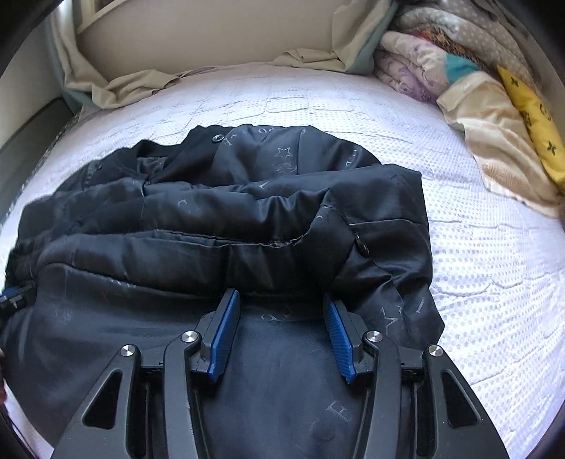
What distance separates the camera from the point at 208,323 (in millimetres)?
84

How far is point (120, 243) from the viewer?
0.116 meters

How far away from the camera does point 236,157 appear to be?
0.178m

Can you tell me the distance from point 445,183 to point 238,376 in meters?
0.265

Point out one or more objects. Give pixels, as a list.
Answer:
- yellow patterned cushion (533, 113)
- bed (476, 282)

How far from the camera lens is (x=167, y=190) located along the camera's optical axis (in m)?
0.141

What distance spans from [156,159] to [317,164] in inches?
7.97

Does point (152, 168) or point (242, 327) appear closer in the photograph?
point (242, 327)

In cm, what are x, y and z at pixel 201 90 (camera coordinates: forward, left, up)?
(42.4, 19.0, 37.6)

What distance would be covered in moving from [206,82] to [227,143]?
1.604 ft

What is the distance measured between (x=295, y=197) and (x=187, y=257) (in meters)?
0.066

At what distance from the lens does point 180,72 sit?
58.0 centimetres

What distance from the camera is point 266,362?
0.090 m

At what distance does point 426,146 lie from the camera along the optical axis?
229 millimetres

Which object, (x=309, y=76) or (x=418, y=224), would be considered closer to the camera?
(x=418, y=224)

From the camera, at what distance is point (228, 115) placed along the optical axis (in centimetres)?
30.2

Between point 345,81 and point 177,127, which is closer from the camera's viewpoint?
point 177,127

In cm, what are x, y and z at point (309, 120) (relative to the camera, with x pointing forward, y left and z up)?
(26.8, -4.4, 16.9)
